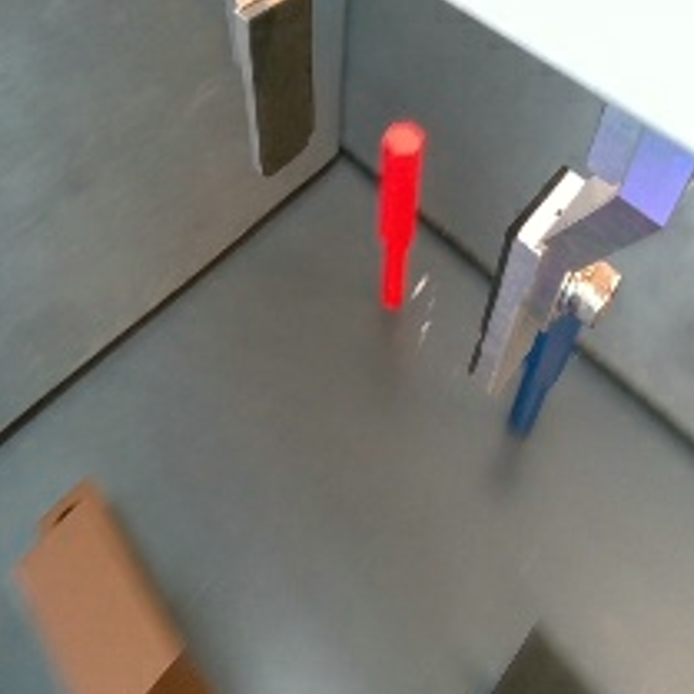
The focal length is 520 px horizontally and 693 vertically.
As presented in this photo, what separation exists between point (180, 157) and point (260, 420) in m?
0.152

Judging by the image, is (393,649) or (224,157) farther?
(224,157)

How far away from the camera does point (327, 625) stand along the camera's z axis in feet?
0.867

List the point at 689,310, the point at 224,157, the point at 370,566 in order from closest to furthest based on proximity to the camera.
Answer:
1. the point at 370,566
2. the point at 689,310
3. the point at 224,157

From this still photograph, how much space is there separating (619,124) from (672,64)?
0.029 metres

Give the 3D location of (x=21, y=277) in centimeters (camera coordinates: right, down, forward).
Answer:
(-19.8, -3.2, 31.3)

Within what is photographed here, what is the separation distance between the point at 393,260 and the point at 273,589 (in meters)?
0.164

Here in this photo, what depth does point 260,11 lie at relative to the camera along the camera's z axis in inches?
5.82

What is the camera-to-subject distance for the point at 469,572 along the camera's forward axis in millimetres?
276

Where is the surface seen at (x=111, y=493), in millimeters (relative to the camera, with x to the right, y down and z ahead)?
(-137, 64, 300)

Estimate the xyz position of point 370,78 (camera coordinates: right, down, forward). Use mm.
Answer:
(19, -164, 422)

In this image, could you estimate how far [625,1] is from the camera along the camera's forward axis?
63 mm

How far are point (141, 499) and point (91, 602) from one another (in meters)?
0.129

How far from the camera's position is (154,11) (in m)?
0.347

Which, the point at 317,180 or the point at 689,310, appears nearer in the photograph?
the point at 689,310

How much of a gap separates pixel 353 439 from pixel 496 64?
22.1 centimetres

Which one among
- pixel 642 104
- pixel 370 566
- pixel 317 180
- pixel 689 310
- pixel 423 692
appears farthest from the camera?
pixel 317 180

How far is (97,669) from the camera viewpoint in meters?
0.163

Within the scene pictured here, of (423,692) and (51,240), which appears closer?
(423,692)

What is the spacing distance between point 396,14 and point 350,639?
1.115 feet

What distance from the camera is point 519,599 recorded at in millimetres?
269

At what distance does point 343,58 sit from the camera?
0.432m

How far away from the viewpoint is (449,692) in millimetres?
249
